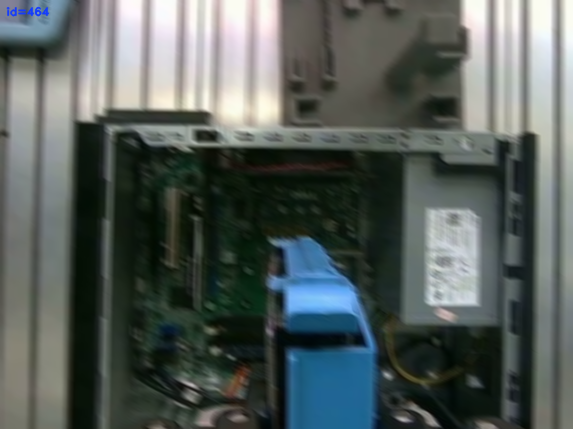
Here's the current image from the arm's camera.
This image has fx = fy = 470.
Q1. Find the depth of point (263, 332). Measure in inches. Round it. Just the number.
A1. 20

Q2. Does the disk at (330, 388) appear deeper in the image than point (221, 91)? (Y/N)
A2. N

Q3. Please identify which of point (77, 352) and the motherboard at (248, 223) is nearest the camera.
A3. point (77, 352)

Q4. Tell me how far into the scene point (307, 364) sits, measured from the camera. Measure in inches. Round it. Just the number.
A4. 4

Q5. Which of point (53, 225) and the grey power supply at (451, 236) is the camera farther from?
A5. point (53, 225)

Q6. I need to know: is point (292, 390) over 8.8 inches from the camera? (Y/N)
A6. N

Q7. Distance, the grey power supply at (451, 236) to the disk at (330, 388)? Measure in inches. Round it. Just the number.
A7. 12

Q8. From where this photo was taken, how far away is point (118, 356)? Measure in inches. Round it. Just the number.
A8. 17

